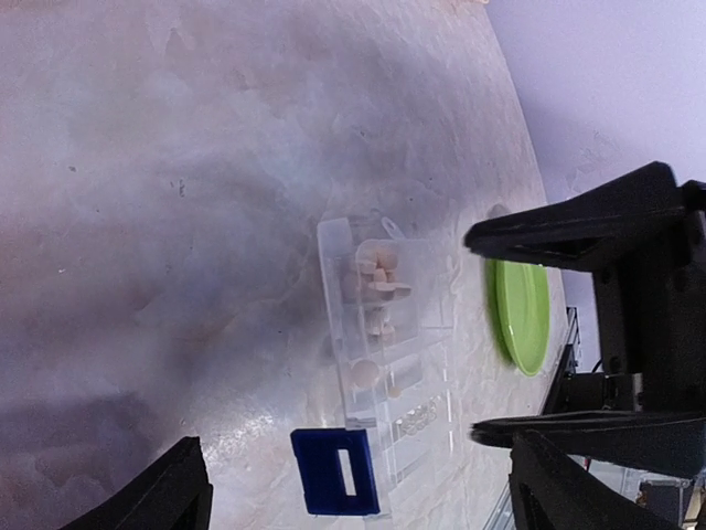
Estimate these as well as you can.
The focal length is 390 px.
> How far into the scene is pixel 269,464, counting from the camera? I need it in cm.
Depth: 12.8 centimetres.
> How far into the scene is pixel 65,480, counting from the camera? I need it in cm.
Depth: 7.5 centimetres.
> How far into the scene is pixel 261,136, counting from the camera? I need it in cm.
Depth: 14.6 centimetres.
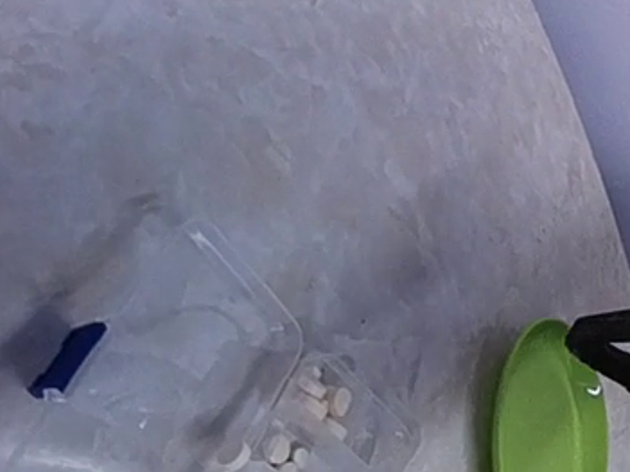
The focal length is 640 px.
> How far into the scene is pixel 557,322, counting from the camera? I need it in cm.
Depth: 36.5 centimetres.
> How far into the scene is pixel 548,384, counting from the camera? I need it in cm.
Depth: 36.5 centimetres.
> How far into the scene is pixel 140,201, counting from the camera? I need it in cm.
Depth: 21.2 centimetres.
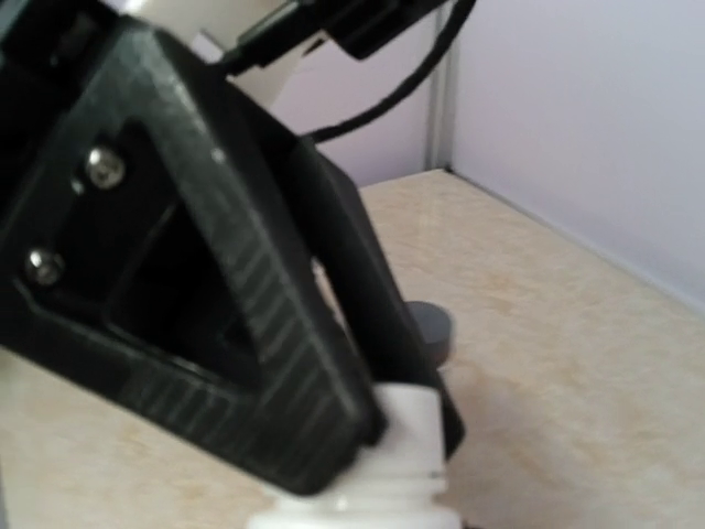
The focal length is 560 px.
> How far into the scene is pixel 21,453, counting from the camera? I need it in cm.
Depth: 41.2 centimetres.
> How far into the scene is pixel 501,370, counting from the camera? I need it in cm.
Depth: 51.2 centimetres.
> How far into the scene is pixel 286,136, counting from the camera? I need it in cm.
Depth: 13.1 centimetres.
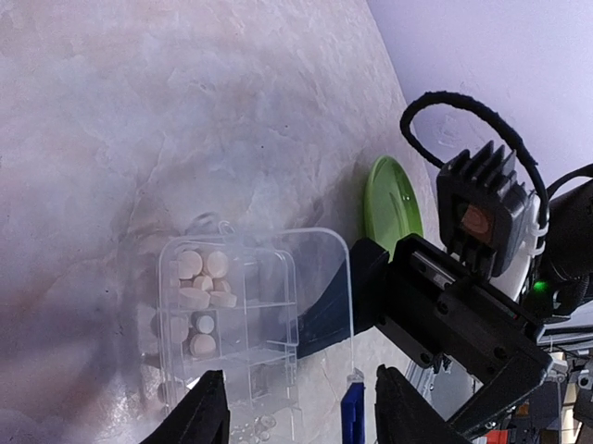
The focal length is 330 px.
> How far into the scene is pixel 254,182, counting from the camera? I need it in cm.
Depth: 18.0 centimetres.
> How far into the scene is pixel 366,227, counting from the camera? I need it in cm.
Depth: 26.7 centimetres.
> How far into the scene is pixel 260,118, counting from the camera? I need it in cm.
Depth: 19.3 centimetres.
